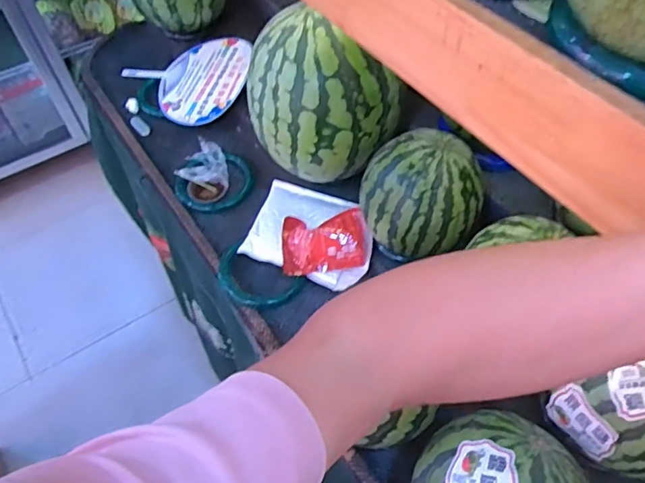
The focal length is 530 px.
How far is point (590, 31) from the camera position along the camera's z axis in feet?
1.130

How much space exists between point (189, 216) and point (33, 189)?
1806 mm

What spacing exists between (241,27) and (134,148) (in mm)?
359

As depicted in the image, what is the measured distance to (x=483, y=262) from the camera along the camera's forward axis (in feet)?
0.935

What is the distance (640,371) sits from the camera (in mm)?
526

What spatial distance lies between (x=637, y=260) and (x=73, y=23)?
2.336 metres

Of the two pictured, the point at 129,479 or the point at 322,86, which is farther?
the point at 322,86

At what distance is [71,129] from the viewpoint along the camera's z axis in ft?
7.411

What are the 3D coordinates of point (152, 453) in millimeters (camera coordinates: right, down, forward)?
(-82, 103, 255)

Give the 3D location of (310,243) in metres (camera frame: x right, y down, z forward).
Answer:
(-0.019, 0.003, 0.821)

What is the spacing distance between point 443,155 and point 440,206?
0.069 meters

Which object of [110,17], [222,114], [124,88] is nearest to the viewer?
[222,114]

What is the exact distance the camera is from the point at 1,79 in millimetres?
2117

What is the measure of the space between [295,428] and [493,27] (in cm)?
30.5

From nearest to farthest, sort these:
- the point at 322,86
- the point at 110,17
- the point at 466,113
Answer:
the point at 466,113 < the point at 322,86 < the point at 110,17

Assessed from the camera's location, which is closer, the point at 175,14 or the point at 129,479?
the point at 129,479

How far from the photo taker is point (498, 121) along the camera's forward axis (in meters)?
0.424

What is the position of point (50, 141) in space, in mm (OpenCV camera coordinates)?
(-1189, -438, 2303)

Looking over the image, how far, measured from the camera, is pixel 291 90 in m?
0.722

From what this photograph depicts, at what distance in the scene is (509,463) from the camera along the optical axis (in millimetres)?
508

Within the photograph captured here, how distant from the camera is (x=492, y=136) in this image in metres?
0.440

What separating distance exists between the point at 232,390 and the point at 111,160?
127.3 cm

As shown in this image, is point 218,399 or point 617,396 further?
point 617,396
